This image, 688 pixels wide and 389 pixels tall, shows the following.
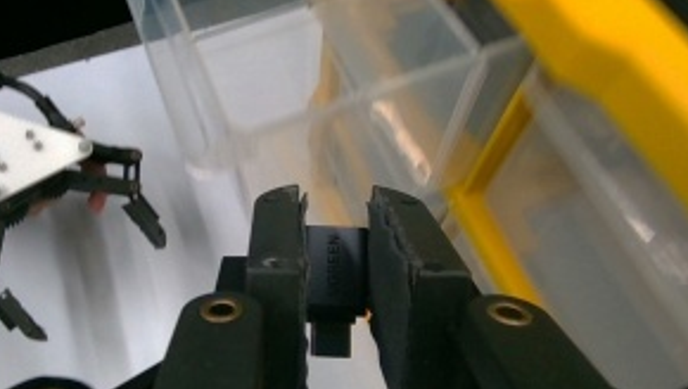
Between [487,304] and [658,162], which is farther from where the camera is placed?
[658,162]

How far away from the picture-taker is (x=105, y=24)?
1.084 meters

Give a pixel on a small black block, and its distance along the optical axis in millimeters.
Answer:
(335,266), 94 millimeters

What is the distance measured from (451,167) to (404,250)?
102 millimetres

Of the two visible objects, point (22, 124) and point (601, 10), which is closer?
point (601, 10)

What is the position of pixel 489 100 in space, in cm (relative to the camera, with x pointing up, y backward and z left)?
(2.5, -14.5, -3.9)

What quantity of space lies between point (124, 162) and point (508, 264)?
0.262 meters

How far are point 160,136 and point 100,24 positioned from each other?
785mm

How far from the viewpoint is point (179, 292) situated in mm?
396

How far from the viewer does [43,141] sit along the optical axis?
0.261 m

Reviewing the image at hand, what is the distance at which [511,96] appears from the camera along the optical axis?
0.488 feet

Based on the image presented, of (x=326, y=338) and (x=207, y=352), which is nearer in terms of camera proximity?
(x=207, y=352)

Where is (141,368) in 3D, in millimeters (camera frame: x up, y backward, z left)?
(-129, -367, 150)

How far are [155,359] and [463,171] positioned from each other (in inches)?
11.45

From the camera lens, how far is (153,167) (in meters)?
0.447

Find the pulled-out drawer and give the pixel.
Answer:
(233, 36)

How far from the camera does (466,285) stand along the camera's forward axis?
74 millimetres

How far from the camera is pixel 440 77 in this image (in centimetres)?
12.5

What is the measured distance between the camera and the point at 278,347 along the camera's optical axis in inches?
2.93
